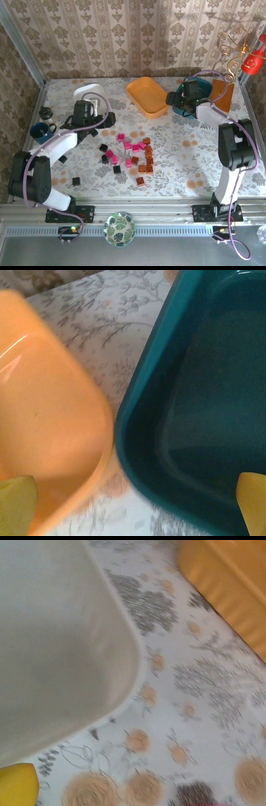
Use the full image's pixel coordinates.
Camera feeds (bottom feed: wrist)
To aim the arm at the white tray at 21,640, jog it 115 millimetres to the left and 8 millimetres up.
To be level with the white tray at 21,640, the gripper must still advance 138 millimetres.
